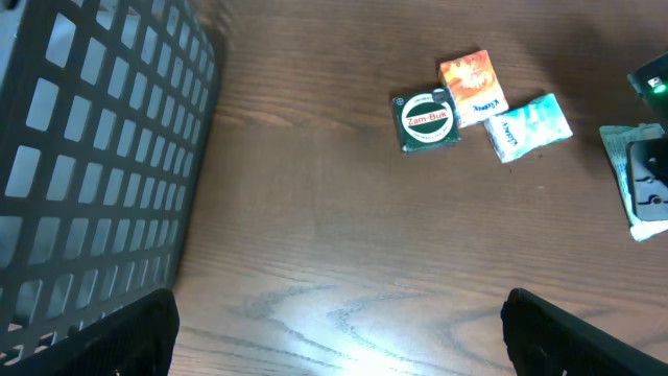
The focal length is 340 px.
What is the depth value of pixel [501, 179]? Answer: Its depth is about 0.382 m.
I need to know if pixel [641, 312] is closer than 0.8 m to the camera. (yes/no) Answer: yes
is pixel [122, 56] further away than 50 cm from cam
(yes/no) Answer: no
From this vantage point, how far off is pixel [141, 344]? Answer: Roughly 0.083 m.
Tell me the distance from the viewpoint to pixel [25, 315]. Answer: It's roughly 0.179 m from the lens.
